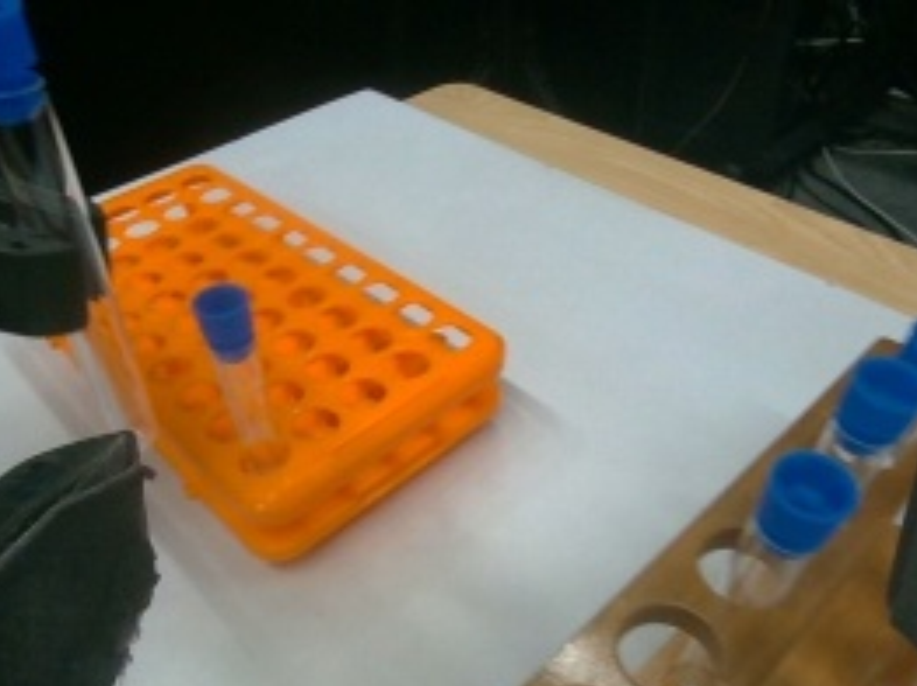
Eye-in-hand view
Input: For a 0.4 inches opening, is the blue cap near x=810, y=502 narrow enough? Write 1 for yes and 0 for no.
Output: 0
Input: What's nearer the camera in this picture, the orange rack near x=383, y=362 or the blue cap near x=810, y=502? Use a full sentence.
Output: Of the orange rack near x=383, y=362 and the blue cap near x=810, y=502, the camera is closer to the blue cap.
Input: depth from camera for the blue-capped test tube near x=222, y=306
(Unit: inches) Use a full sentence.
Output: The depth at the blue-capped test tube near x=222, y=306 is 8.5 inches.
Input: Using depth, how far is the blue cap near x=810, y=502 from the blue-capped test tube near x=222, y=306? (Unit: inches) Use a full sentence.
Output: Measured point to point, the blue cap near x=810, y=502 and the blue-capped test tube near x=222, y=306 are 6.2 inches apart.
